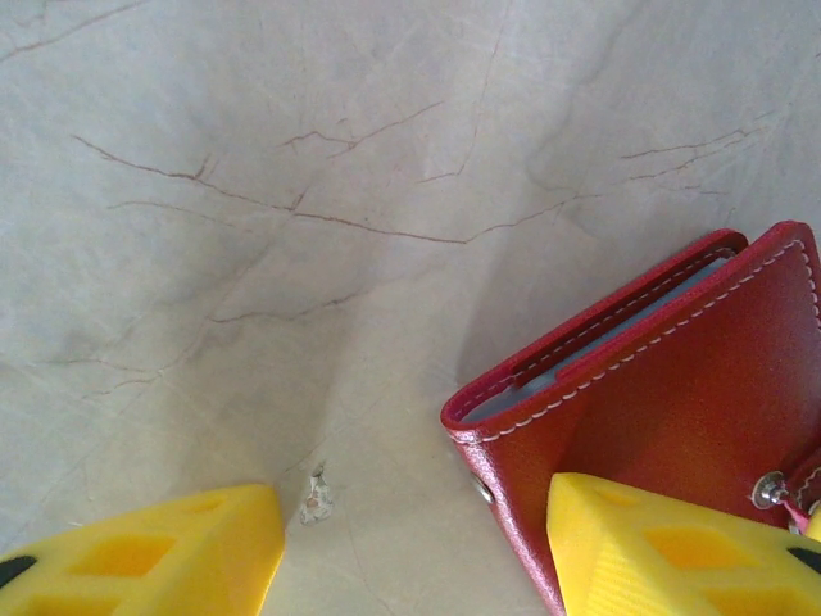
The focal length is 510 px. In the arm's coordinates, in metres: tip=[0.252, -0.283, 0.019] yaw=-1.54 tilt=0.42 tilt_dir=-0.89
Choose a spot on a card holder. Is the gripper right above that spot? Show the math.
Card holder: at (685, 401)
Where the gripper would land: (397, 484)
Error right in the image ≈ 0.051 m
Error up in the image ≈ 0.017 m
Image right, in the arm's axes = (cos(yaw), sin(yaw)) = (cos(-1.54), sin(-1.54)) = (0.031, -1.000)
Image up, in the arm's axes = (-sin(yaw), cos(yaw)) = (1.000, 0.031)
Move = error right · image right + error up · image up = 0.051 · (0.031, -1.000) + 0.017 · (1.000, 0.031) = (0.019, -0.050) m
New position = tip + move = (0.252, -0.283) + (0.019, -0.050) = (0.271, -0.333) m
Length of the move = √(0.019² + (-0.050)²) = 0.053 m
Lined up (within 0.02 m)? 0.053 ≥ 0.02, so no
